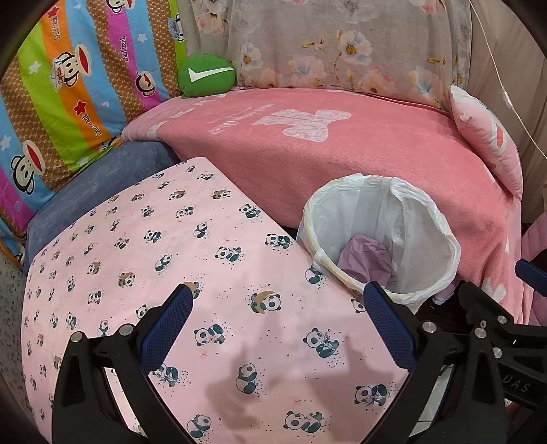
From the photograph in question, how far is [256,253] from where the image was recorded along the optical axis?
277mm

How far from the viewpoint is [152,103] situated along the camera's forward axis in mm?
857

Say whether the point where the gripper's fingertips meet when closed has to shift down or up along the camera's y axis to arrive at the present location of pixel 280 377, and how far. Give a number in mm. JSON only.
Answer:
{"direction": "down", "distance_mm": 115}

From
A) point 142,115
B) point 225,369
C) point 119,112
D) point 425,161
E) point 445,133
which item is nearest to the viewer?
point 225,369

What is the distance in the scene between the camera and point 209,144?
532 mm

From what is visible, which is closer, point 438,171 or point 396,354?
point 396,354

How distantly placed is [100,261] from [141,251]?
9.9 cm

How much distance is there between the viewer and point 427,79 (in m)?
0.563

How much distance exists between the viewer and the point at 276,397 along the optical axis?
5.92 inches

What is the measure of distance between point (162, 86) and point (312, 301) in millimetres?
1264

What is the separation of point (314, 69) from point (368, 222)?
84.5 centimetres

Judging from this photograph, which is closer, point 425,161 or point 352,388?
point 352,388

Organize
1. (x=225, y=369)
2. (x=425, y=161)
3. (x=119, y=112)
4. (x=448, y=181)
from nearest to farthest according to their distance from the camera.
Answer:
(x=225, y=369) → (x=448, y=181) → (x=425, y=161) → (x=119, y=112)

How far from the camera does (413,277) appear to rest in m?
0.346

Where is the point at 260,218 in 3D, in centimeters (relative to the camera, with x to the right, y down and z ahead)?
(-2.8, -0.9, 32.6)

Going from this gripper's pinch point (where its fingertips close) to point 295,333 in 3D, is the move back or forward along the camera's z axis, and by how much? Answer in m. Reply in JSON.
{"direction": "forward", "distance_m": 0.069}

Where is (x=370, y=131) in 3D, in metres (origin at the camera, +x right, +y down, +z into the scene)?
(0.234, -0.236, 0.465)

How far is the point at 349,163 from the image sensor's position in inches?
14.85

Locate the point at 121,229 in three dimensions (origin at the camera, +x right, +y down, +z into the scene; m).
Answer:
(-0.306, 0.011, 0.328)

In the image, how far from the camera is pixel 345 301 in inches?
8.63

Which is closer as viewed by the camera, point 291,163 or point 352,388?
point 352,388

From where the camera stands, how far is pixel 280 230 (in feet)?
1.005

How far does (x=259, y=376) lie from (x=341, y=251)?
1.147 ft

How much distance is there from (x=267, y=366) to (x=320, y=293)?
102 millimetres

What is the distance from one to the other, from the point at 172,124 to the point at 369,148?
667 millimetres

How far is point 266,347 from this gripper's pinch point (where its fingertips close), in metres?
0.111

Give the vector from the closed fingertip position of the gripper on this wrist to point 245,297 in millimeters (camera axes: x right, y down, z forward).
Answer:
(-38, 51, 102)
